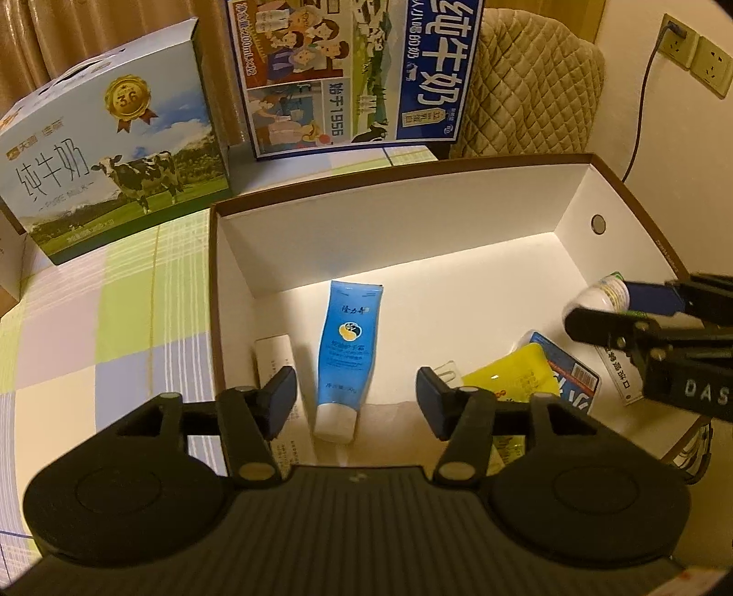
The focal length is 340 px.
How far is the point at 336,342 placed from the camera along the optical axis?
0.267 meters

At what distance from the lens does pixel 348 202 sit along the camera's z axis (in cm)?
23.5

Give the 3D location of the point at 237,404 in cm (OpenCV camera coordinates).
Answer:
(-3.4, 3.1, 8.8)

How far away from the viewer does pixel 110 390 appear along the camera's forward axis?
0.245 metres

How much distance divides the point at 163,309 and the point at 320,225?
0.590 feet

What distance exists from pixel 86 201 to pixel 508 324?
0.456 m

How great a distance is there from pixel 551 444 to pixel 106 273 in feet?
1.384

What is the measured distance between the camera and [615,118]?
19.86 inches

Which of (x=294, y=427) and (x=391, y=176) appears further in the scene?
(x=391, y=176)

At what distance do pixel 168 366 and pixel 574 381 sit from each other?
341 millimetres

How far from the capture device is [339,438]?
0.218 m

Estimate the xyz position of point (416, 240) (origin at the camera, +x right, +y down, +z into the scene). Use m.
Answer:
(0.050, -0.046, 0.295)

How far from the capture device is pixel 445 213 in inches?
10.79

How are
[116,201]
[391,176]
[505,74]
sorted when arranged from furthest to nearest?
[505,74], [116,201], [391,176]

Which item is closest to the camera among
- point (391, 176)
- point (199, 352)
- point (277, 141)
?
point (391, 176)

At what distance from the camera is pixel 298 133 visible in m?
0.387

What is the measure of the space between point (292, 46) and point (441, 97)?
194mm

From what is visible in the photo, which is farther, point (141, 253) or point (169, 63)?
point (141, 253)

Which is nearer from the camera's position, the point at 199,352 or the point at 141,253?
the point at 199,352

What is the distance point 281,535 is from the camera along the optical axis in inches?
1.72

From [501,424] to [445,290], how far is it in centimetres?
22.6

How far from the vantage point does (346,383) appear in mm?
240

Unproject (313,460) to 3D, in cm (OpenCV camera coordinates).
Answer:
(-2.9, 10.6, 19.7)
